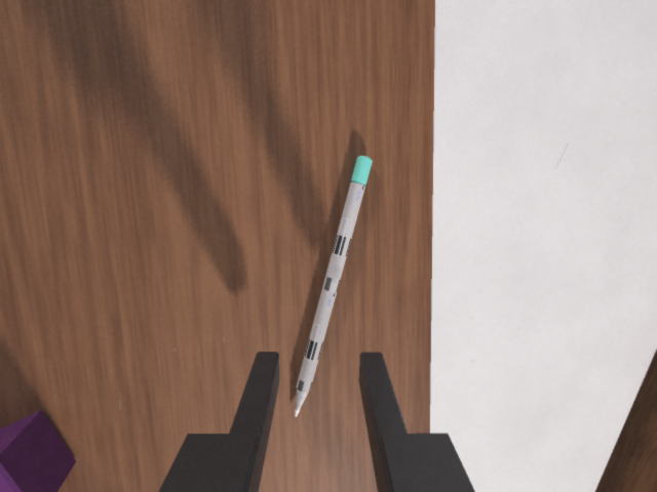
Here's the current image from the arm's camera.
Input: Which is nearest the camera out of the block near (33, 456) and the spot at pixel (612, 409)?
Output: It's the block near (33, 456).
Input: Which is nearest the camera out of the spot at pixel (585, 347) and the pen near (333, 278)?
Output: It's the pen near (333, 278).
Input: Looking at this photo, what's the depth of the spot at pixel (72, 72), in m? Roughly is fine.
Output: Roughly 0.14 m from the viewpoint.
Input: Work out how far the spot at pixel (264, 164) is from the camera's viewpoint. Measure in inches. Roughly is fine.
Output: Approximately 6 in.
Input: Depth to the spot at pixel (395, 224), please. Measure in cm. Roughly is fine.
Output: It's about 18 cm away.
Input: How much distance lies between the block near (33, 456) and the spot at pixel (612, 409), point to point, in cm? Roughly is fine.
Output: About 34 cm.
